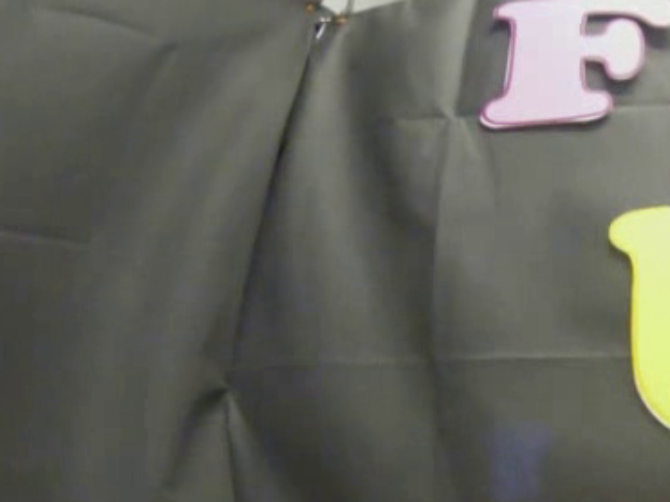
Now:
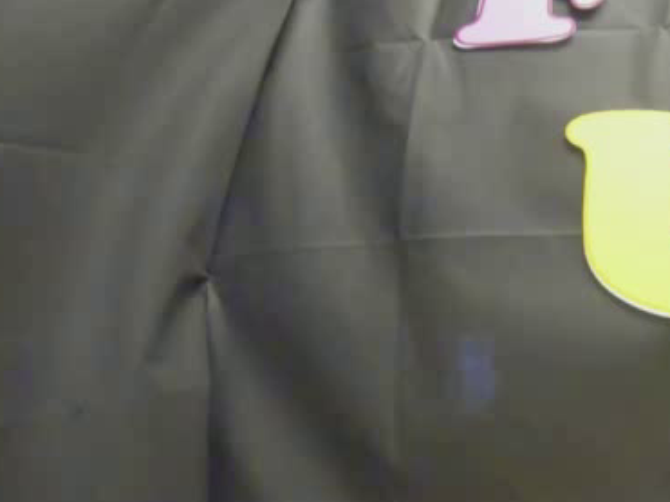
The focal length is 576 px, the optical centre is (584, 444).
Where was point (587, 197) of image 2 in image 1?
[635, 313]
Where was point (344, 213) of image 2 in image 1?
[369, 322]
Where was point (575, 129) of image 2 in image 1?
[619, 229]
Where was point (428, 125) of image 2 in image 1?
[457, 223]
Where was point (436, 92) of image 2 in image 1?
[464, 182]
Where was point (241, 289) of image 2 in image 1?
[264, 407]
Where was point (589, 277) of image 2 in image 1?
[641, 408]
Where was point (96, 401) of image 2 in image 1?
out of view
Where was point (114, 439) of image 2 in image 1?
out of view
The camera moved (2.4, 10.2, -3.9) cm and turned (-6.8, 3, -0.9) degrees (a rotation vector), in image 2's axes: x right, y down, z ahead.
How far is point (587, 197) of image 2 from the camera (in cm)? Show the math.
Same point in image 1: (635, 313)
Lens distortion: too large to triangulate
Estimated depth ≈ 66.2 cm
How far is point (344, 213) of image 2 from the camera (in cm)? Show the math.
Same point in image 1: (369, 322)
Lens distortion: too large to triangulate
Estimated depth ≈ 71.5 cm
